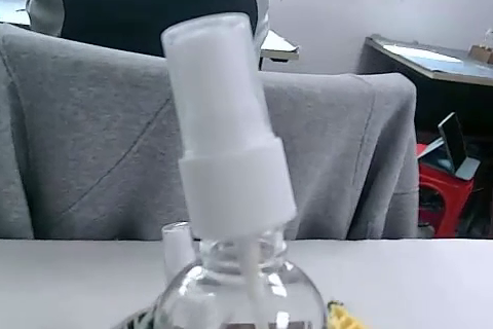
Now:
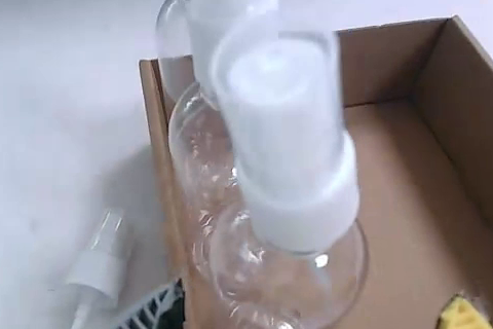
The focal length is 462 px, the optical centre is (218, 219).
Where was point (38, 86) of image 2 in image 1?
[70, 298]
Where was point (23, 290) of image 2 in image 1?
out of view
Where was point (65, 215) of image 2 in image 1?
out of view
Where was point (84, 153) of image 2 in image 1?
out of view
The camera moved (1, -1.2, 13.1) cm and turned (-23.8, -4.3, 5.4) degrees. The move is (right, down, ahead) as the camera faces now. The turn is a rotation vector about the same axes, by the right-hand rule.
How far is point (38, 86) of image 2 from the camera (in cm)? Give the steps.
Same point in image 1: (70, 298)
Lens distortion: small
With the camera's turn undone = (70, 298) rotated by (23.8, 4.3, -5.4) degrees = (105, 116)
Disparity in x = 105 - 38 = 67 px
Pixels from centre = 105 - 218 = -113 px
Depth = (focal length * move right - pixels from centre * move ahead) / disparity = (462 * 1 - (-113) * 13.1) / 67 = (462 - (-1480.3)) / 67 = 1942.3 / 67 = 29.0 cm
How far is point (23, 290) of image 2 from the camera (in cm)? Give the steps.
Same point in image 1: out of view, so can't triangulate
Depth by eye ≈ 21.2 cm
